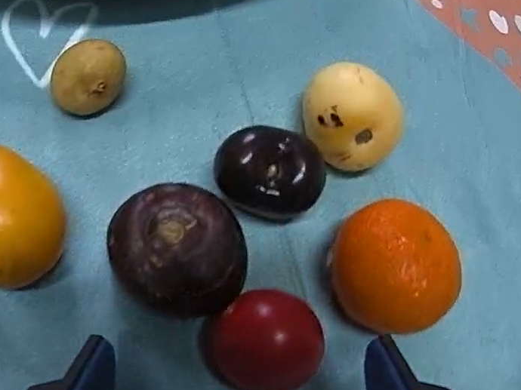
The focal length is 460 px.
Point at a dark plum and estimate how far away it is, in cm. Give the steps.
Location: (269, 173)
Endpoints: (213, 159), (324, 185)
Size in pixels = √((324 − 213)² + (185 − 159)²) = 114 px
Physical size ≈ 3.6 cm
Distance from the camera = focal length × physical size ÷ size in pixels = 460 × 3.6 ÷ 114 = 14.5 cm
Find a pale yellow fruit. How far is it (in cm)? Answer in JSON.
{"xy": [353, 115], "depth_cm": 14.7}
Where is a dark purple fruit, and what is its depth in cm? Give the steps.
Location: (177, 248)
Endpoints: (107, 250), (247, 250)
Size in pixels = 247 − 107 = 140 px
Physical size ≈ 4.1 cm
Distance from the camera = focal length × physical size ÷ size in pixels = 460 × 4.1 ÷ 140 = 13.5 cm
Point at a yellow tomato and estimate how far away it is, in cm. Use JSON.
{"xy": [4, 215], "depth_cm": 11.2}
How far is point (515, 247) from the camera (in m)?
0.179
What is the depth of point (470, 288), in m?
0.167
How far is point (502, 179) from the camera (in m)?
0.190
